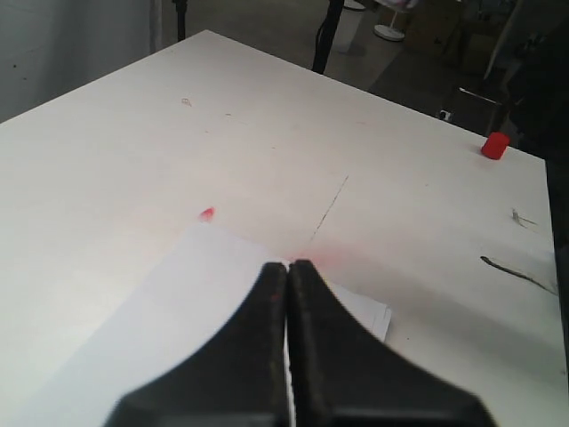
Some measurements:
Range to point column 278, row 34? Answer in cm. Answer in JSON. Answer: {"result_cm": 317.8}
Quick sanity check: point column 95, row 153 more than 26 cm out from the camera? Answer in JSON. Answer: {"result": true}
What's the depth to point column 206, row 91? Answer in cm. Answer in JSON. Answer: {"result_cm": 73.5}
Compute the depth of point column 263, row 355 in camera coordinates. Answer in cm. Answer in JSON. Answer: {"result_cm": 7.1}
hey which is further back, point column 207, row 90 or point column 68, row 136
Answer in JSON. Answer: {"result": "point column 207, row 90"}
